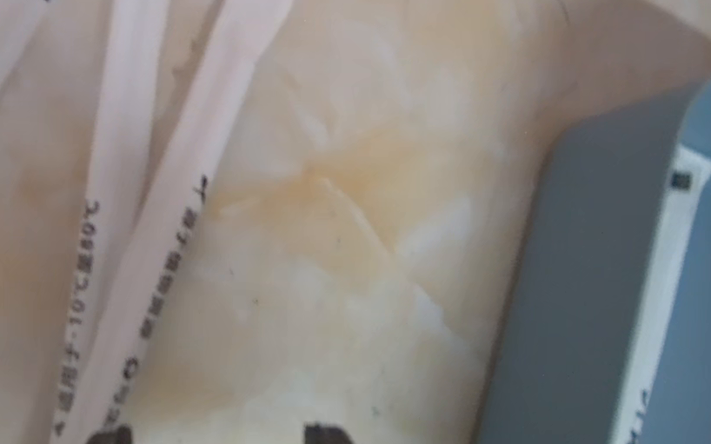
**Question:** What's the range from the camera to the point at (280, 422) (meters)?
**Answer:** About 0.142 m from the camera.

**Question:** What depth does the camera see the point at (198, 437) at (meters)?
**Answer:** Maybe 0.133 m.

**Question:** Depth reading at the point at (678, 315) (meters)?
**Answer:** Looks like 0.196 m.

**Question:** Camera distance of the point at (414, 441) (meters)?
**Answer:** Approximately 0.159 m.

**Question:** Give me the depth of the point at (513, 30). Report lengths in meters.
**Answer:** 0.170 m.

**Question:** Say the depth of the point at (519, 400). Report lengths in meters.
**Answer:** Somewhere near 0.157 m.

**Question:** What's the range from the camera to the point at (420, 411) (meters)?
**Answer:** Somewhere near 0.160 m.

